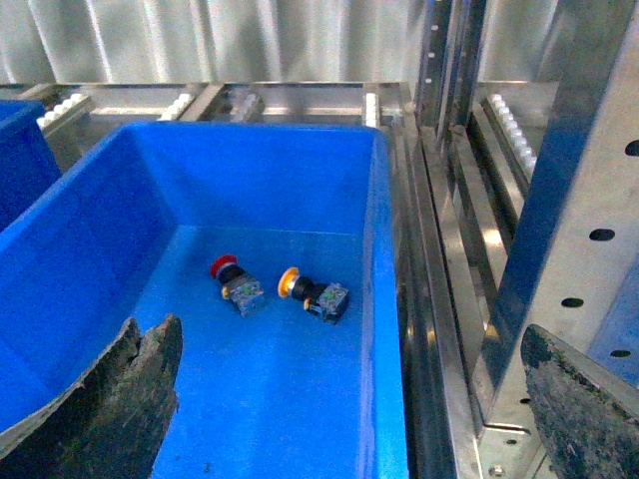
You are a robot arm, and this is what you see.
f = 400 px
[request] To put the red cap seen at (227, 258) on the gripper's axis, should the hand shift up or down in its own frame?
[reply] down
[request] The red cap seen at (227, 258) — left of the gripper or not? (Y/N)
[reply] Y
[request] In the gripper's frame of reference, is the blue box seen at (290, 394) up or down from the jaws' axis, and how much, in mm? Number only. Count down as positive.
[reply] 265
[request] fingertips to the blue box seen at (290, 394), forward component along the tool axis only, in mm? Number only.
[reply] 197
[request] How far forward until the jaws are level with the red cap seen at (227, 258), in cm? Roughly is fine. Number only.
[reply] 37
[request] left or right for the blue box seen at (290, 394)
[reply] left
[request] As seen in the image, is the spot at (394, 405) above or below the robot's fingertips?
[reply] below
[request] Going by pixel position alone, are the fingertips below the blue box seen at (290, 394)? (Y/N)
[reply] N
